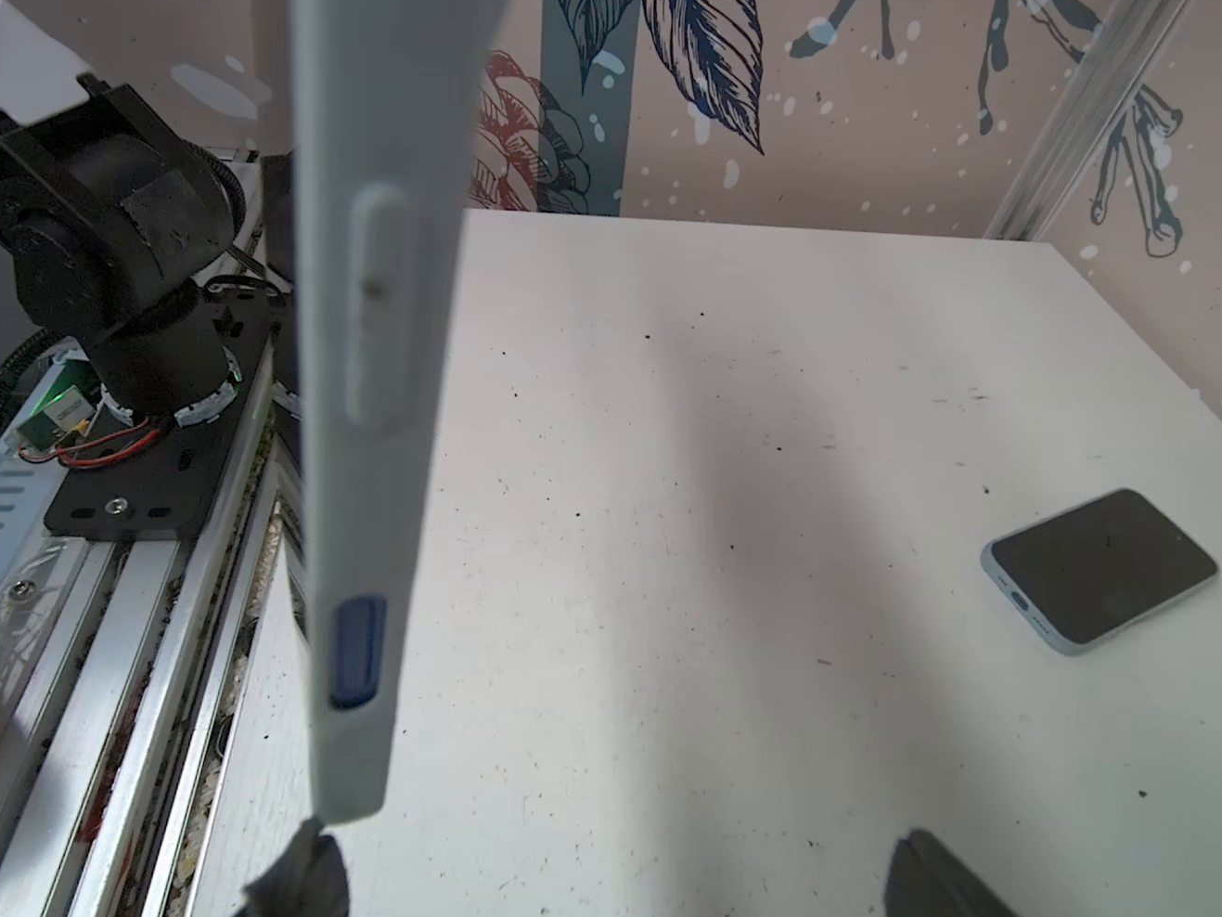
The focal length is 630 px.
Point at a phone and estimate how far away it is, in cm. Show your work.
Pixel: (1105, 562)
Edges: (1069, 509), (1129, 622)
Apparent span = sqrt((1129 - 1069)**2 + (622 - 509)**2) = 128 px
Actual span ~ 7.4 cm
Distance = focal length * actual span / apparent span = 630 * 7.4 / 128 = 36.4 cm
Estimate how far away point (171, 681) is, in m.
0.282
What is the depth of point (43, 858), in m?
0.240
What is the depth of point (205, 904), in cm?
23.7
